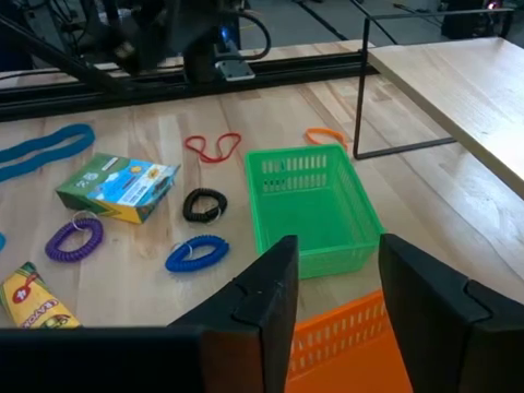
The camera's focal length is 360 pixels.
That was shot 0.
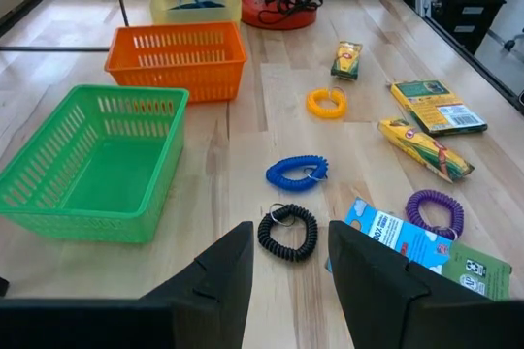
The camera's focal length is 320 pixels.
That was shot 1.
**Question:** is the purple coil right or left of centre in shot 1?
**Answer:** right

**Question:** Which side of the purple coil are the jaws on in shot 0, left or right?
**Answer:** right

